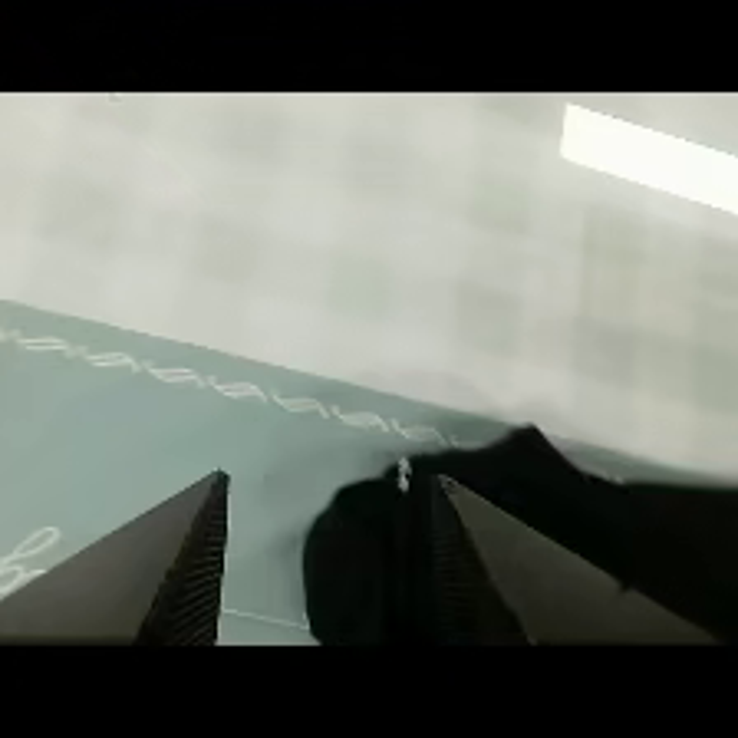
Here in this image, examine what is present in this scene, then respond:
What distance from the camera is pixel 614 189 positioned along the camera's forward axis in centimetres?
51.7

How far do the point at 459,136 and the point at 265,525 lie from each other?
10.75 inches

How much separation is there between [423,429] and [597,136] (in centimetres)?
23.9

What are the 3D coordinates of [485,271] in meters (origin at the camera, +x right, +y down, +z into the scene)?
(0.087, -0.067, 0.483)

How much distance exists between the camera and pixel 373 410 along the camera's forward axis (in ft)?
1.463

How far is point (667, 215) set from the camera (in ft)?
1.704

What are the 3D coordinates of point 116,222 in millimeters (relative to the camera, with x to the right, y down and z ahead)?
(-128, -90, 445)

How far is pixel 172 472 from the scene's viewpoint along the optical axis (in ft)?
1.362

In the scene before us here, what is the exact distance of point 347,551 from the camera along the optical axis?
16.26 inches

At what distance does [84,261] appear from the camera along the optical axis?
1.430 ft

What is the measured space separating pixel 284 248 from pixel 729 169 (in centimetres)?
31.4

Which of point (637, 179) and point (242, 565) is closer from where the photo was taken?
point (242, 565)

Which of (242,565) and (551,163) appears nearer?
(242,565)

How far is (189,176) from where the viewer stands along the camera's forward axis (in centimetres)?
46.1

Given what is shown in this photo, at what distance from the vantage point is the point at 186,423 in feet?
1.388

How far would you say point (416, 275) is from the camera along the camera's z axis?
0.473m

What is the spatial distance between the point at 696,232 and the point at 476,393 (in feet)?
0.646

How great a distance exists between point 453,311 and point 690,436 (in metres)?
0.164

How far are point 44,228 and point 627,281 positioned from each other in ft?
1.152

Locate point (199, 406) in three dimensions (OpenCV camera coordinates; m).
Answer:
(-0.078, 0.014, 0.427)

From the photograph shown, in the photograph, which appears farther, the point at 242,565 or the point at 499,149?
the point at 499,149
